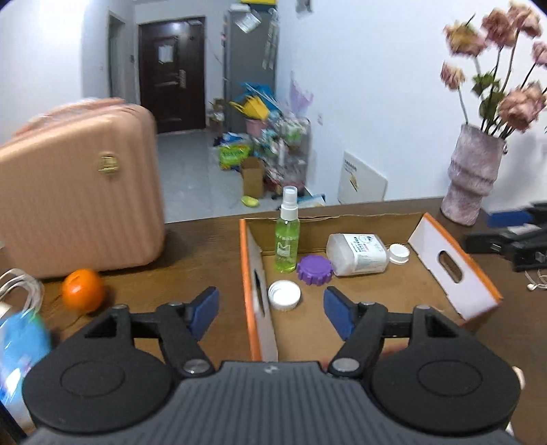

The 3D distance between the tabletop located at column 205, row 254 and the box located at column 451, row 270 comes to 1.3 feet.
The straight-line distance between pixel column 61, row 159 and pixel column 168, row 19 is 14.9 feet.
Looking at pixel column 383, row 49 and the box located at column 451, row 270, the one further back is pixel column 383, row 49.
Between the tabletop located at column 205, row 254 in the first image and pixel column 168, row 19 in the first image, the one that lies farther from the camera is pixel column 168, row 19 in the first image.
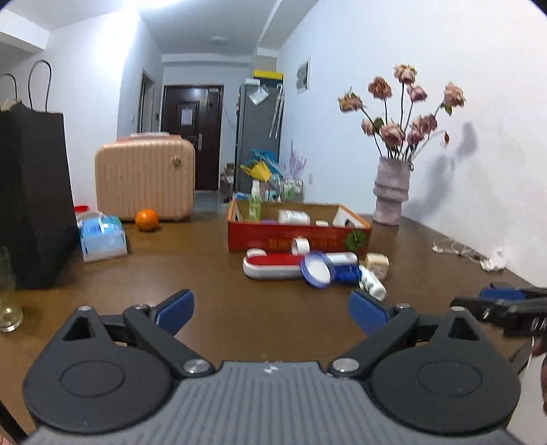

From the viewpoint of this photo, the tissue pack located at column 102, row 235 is 1.4 feet away.
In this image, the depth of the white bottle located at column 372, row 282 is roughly 1.3 feet.
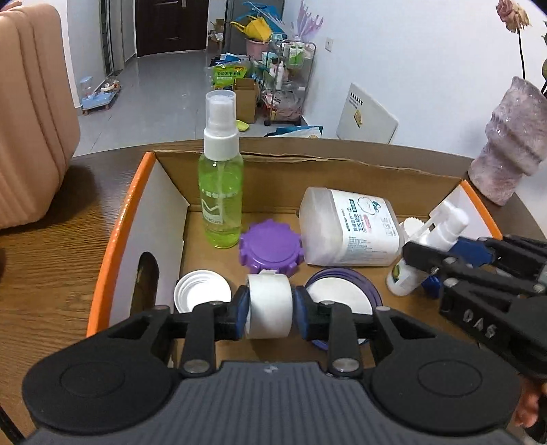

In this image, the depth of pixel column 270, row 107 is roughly 5.7 feet.
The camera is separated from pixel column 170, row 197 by 0.7 feet.
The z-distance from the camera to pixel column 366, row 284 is 0.7 feet.
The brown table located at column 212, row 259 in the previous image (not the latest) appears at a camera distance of 1.7 feet.
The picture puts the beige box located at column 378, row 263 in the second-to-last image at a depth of 1.5 feet.
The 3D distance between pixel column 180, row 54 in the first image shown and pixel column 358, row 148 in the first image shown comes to 12.4 feet.
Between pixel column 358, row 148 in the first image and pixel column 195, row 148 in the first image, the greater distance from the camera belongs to pixel column 195, row 148 in the first image.
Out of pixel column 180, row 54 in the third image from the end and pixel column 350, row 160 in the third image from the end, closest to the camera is pixel column 350, row 160 in the third image from the end.
